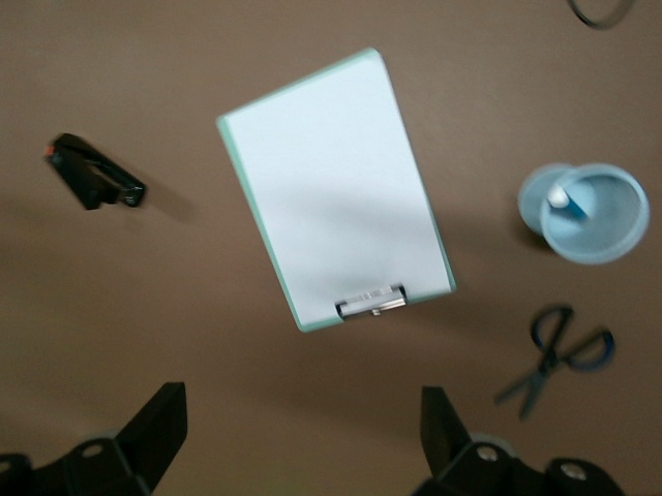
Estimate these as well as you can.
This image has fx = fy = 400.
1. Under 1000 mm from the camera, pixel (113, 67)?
Yes.
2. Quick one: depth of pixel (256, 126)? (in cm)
About 51.4 cm.
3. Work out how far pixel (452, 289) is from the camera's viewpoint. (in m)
About 0.508 m.
